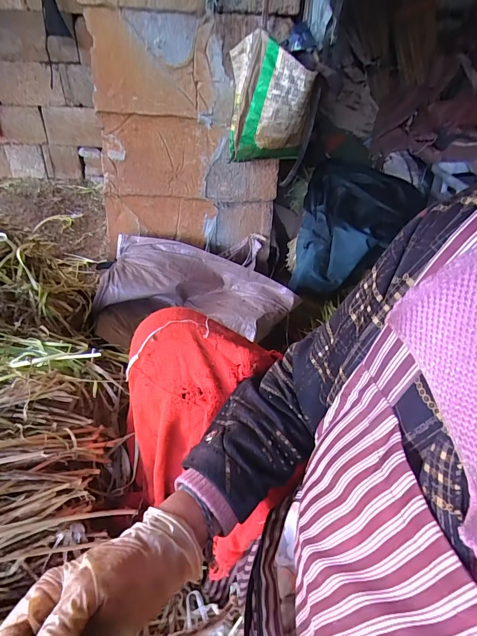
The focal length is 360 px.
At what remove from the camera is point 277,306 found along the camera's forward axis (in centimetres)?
87.5

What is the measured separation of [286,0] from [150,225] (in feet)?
1.967

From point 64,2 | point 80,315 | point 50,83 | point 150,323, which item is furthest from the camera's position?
point 50,83

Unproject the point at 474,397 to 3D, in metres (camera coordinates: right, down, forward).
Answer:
(0.105, 0.035, 0.160)

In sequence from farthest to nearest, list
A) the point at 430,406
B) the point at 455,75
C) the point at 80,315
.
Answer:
the point at 455,75 > the point at 80,315 > the point at 430,406

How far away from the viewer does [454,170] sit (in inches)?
61.81

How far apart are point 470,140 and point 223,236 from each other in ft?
5.142

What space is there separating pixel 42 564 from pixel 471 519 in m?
0.475

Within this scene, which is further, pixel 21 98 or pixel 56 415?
pixel 21 98

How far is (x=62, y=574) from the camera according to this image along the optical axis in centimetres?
25.6

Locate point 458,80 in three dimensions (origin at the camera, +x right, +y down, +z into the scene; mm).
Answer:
(1266, -1367, 2068)

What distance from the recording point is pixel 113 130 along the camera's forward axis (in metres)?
0.816

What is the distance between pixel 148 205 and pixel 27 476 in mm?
691

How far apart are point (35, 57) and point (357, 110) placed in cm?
155.4

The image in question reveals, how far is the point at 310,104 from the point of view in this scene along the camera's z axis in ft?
2.487

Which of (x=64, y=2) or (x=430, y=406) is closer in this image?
(x=430, y=406)

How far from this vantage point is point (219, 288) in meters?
0.934

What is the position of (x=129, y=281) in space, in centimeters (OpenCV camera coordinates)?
(-25.1, -8.3, 82.8)

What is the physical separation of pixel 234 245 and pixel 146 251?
26.9cm

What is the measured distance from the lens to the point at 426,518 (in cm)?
16.7

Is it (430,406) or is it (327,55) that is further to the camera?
(327,55)

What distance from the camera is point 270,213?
39.84 inches

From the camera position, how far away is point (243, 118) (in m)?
0.759
